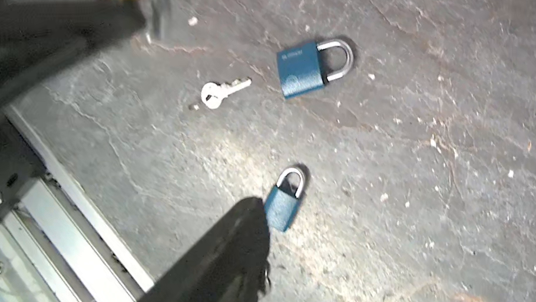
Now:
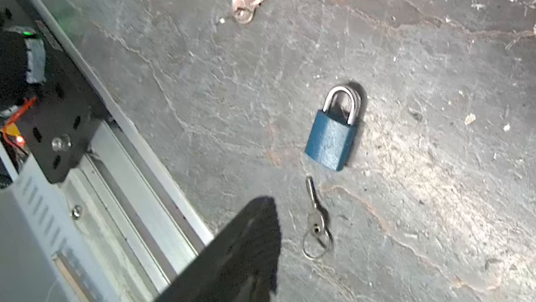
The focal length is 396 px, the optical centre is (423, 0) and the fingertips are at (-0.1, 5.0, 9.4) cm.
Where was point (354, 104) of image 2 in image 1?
[302, 181]
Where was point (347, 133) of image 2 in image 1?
[294, 203]
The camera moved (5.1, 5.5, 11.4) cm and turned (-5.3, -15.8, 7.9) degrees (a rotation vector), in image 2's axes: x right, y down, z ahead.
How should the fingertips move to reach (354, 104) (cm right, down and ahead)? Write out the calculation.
Same point in image 1: (302, 181)
Lens distortion: small
Corrected for the turn = (302, 181) rotated by (5.3, 15.8, -7.9) degrees = (438, 139)
Disparity in x = 438 - 354 = 84 px
Pixels from centre = 438 - 423 = 15 px
Depth = (focal length * move right - pixels from centre * move ahead) / disparity = (396 * 5.1 - 15 * 11.4) / 84 = (2019.6 - 171) / 84 = 1848.6 / 84 = 22.0 cm
Right of the camera: about -3.8 cm
Down from the camera: about 5.4 cm
Offset = (right, down, depth) - fingertips = (-3.8, 5.4, 22.0) - (-0.1, 5.0, 9.4) = (-3.7, 0.4, 12.6) cm
Is that point where the fingertips would close? no
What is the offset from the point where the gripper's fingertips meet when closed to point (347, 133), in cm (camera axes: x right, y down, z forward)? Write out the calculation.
Same point in image 1: (294, 203)
Lens distortion: small
Corrected for the turn = (294, 203) rotated by (5.3, 15.8, -7.9) degrees = (434, 159)
Disparity in x = 434 - 347 = 87 px
Pixels from centre = 434 - 423 = 11 px
Depth = (focal length * move right - pixels from centre * move ahead) / disparity = (396 * 5.1 - 11 * 11.4) / 87 = (2019.6 - 125.4) / 87 = 1894.2 / 87 = 21.8 cm
Right of the camera: about -4.2 cm
Down from the camera: about 6.8 cm
Offset = (right, down, depth) - fingertips = (-4.2, 6.8, 21.8) - (-0.1, 5.0, 9.4) = (-4.1, 1.8, 12.4) cm
Is that point where the fingertips would close? no
